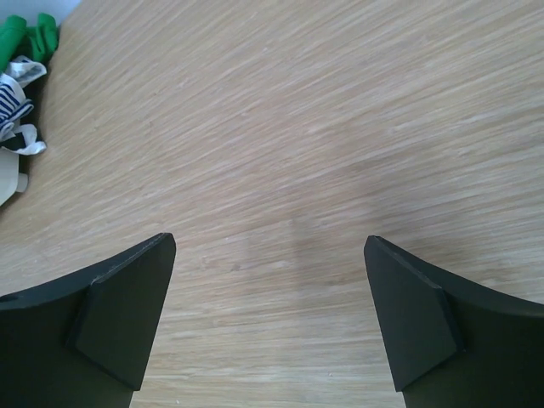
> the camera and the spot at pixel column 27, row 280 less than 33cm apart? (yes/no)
No.
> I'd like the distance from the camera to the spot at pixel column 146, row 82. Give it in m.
0.370m.
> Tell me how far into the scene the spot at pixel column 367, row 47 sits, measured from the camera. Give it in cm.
22.6cm.
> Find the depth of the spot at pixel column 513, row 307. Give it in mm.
71mm.
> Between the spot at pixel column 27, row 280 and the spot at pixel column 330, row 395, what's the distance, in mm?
451mm.
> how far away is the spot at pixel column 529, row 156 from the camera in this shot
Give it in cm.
16.6cm.
